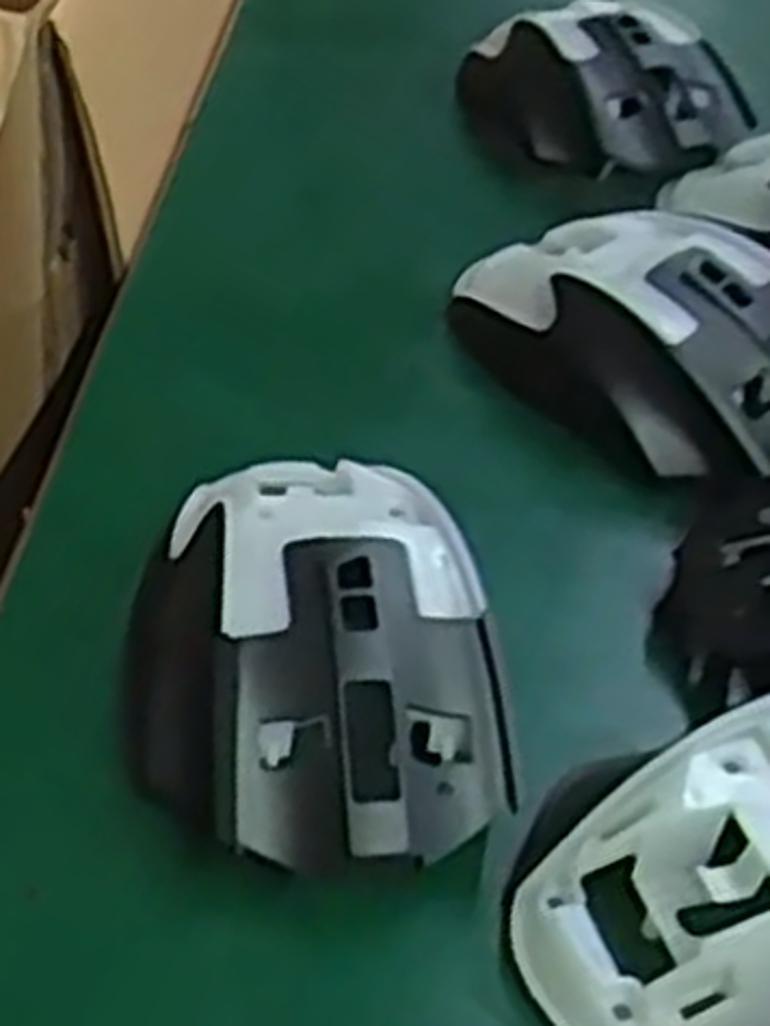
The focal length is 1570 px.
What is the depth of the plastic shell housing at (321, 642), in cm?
31.6
